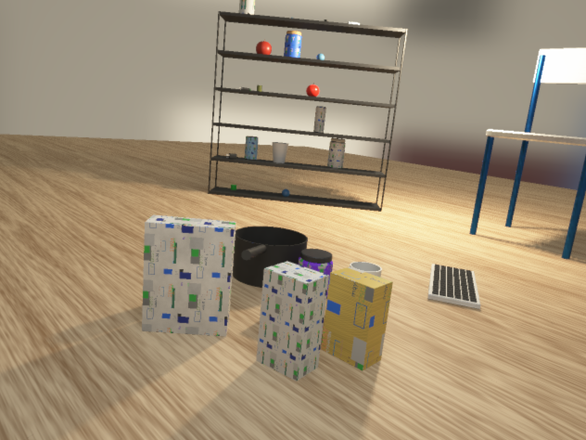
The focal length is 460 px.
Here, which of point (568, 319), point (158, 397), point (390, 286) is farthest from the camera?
point (568, 319)

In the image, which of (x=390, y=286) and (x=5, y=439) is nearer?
(x=5, y=439)

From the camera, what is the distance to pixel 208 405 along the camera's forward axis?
0.69 m

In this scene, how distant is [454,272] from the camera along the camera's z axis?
1.41m

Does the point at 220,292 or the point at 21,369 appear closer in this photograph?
the point at 21,369

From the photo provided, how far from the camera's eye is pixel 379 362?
2.825ft

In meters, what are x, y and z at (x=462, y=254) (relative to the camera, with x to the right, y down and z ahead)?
(0.621, 0.128, 1.685)

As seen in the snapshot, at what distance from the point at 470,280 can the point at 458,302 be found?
184mm

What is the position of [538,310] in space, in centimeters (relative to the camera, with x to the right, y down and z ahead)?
(64.4, 23.8, 120.6)

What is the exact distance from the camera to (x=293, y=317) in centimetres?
75.8

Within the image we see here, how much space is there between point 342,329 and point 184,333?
30.7 cm

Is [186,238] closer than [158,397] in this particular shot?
No

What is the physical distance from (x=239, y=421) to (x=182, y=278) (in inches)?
12.11

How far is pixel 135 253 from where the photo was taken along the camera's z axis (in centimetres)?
133.6

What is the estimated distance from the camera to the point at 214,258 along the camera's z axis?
863mm

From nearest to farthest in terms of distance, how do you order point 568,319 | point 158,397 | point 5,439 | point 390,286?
point 5,439, point 158,397, point 390,286, point 568,319

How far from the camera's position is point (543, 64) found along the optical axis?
212.7cm

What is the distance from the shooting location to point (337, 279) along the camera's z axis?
84.2 cm

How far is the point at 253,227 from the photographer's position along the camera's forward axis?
1.32 m

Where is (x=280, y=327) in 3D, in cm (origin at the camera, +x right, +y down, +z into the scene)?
(-2.1, 18.2, 77.8)

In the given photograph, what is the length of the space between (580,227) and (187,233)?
2389 mm

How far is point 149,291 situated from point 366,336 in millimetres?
413

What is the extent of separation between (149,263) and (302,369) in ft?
1.12
